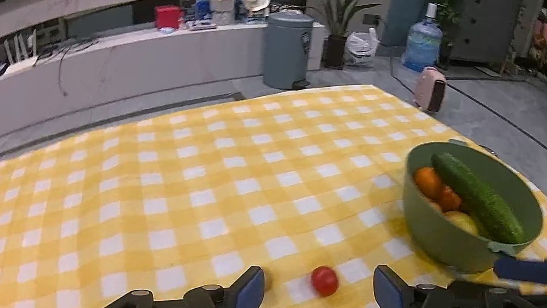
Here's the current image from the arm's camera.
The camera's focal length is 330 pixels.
Prompt: Let me know whether the small round red tomato exceeds 52 millimeters in width. Write 1 for yes and 0 for no.
Response: 0

Prompt: Which is the closer of the two, the small round red tomato or the grey lidded pedal bin?
Response: Weighing the small round red tomato against the grey lidded pedal bin for camera distance, the nearer is the small round red tomato.

Prompt: camera to the yellow-and-white checked tablecloth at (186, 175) distance pls
(in millimetres) Roughly is fine.
Response: The camera is separated from the yellow-and-white checked tablecloth by 432 millimeters.

Prompt: Could you work out the distance between the yellow-and-white checked tablecloth and the grey lidded pedal bin at (287, 50) (millimetres)? Roughly is fine.
Response: In the real scene, the yellow-and-white checked tablecloth and the grey lidded pedal bin are separated by 1381 millimeters, point to point.

